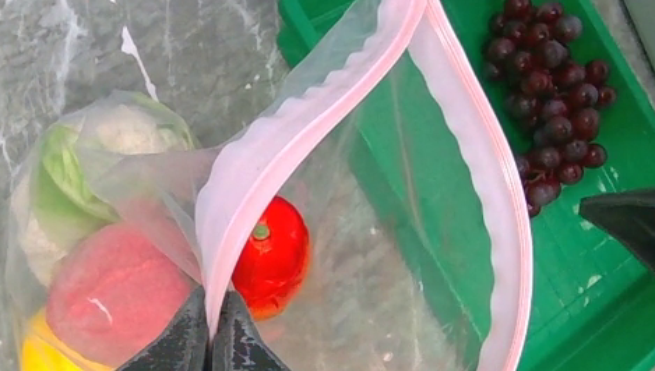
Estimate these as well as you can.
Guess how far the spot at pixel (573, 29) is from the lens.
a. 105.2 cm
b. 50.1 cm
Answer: b
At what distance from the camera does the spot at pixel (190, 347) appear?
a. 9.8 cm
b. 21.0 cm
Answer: a
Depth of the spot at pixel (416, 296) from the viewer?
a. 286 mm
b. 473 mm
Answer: b
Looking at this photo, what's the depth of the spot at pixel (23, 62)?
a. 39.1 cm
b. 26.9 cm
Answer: a
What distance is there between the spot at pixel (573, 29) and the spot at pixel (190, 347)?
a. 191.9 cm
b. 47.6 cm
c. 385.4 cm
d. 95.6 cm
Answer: b
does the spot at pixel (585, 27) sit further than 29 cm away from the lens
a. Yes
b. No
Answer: a
